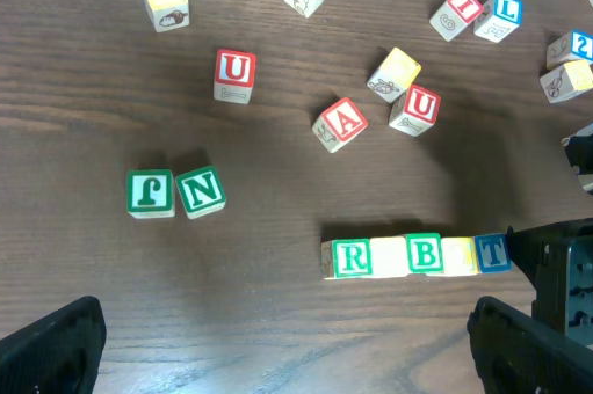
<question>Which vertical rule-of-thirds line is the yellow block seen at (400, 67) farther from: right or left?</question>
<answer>left</answer>
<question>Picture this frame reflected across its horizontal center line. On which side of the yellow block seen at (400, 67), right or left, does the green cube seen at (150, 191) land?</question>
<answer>left</answer>
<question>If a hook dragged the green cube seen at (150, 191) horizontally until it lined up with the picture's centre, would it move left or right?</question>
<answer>right</answer>
